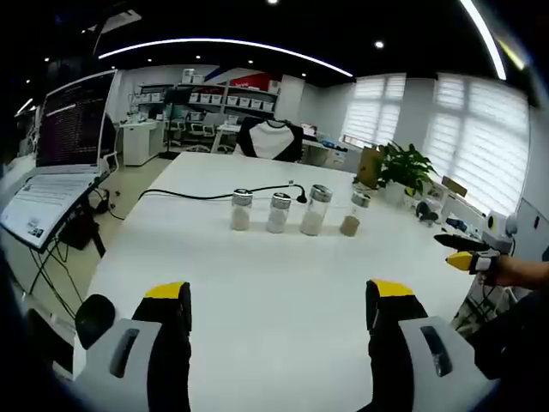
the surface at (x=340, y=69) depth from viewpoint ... 121.6 in
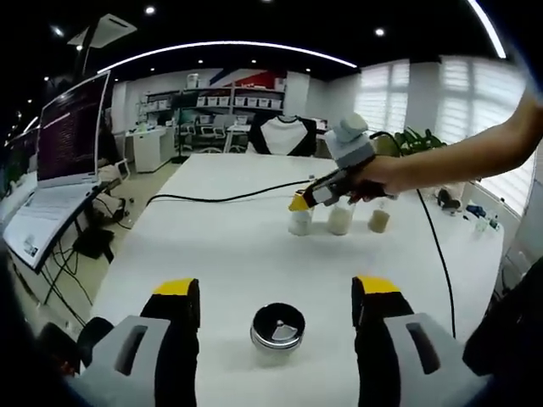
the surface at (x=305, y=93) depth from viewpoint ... 175.8 in
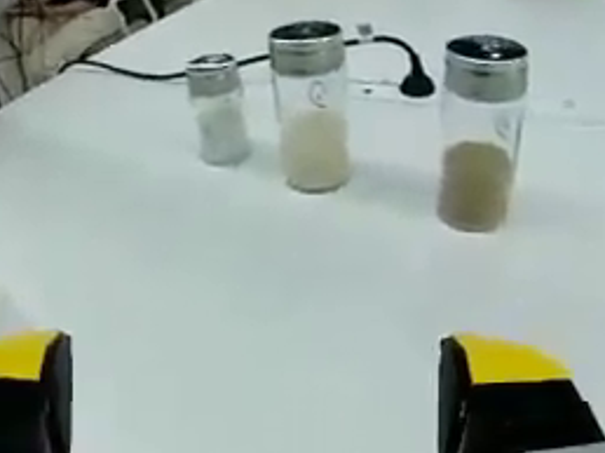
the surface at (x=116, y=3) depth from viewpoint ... 76.5 in
